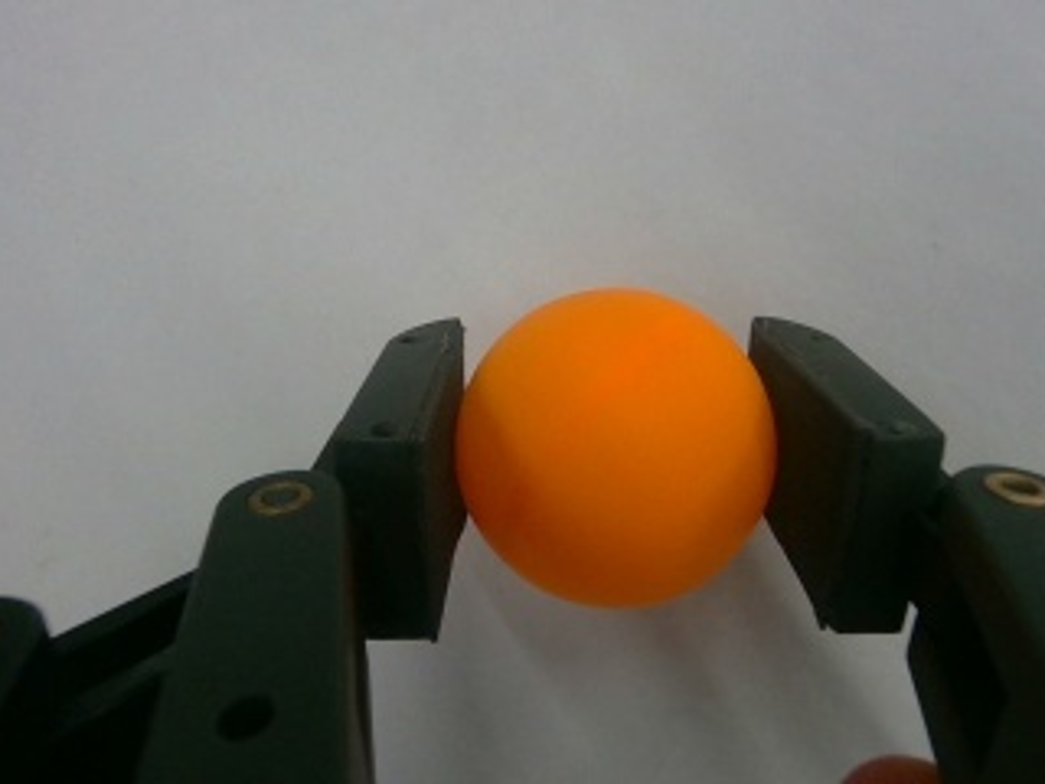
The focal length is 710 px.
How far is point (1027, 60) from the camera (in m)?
0.129
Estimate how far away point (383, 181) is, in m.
0.135
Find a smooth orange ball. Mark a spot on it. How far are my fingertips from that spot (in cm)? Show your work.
Where the fingertips would meet: at (613, 433), depth ≈ 11.2 cm
Smooth orange ball: at (612, 416), depth ≈ 8.4 cm
Ahead = object depth - fingertip depth = 8.4 - 11.2 = -2.8 cm
Right of the fingertips ≈ -0.2 cm
Down from the fingertips ≈ -0.4 cm
Total distance = sqrt(ahead^2 + right^2 + down^2) = sqrt((-2.8)^2 + (-0.2)^2 + (-0.4)^2) = 2.8 cm
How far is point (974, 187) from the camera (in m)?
0.125
